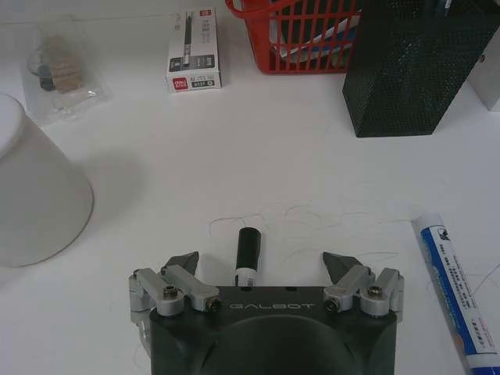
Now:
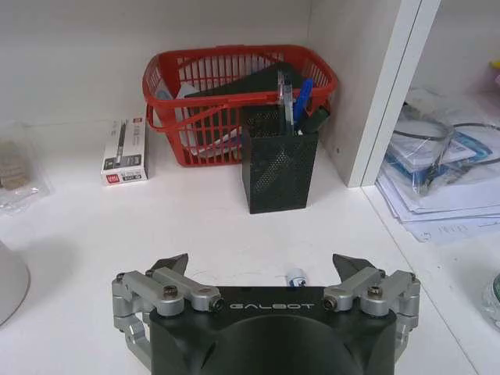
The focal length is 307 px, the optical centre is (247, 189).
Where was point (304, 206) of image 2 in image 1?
[432, 132]
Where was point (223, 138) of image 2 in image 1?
[325, 33]
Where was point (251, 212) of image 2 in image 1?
[358, 135]
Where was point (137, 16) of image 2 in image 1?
out of view
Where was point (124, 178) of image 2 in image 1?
[194, 84]
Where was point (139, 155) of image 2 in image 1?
[211, 56]
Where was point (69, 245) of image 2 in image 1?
[134, 161]
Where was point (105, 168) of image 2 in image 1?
[170, 69]
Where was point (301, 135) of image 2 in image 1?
[477, 15]
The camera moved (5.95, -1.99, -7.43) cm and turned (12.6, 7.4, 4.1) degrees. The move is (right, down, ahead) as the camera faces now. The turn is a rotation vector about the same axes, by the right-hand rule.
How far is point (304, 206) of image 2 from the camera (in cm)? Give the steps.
In image 1: (432, 132)
Lens distortion: small
With the camera's turn undone = (432, 132) rotated by (-12.6, -7.4, -4.1) degrees = (377, 191)
Disparity in x = 377 - 304 = 73 px
Pixels from centre = 377 - 247 = 130 px
Depth = (focal length * move right - pixels from centre * move ahead) / disparity = (307 * 5.95 - 130 * (-7.43)) / 73 = (1826.65 - (-965.9)) / 73 = 2792.55 / 73 = 38.3 cm
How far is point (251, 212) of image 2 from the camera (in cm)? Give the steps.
In image 1: (358, 135)
Lens distortion: small
With the camera's turn undone = (358, 135) rotated by (-12.6, -7.4, -4.1) degrees = (312, 198)
Disparity in x = 312 - 251 = 61 px
Pixels from centre = 312 - 247 = 65 px
Depth = (focal length * move right - pixels from centre * move ahead) / disparity = (307 * 5.95 - 65 * (-7.43)) / 61 = (1826.65 - (-482.95)) / 61 = 2309.6 / 61 = 37.9 cm
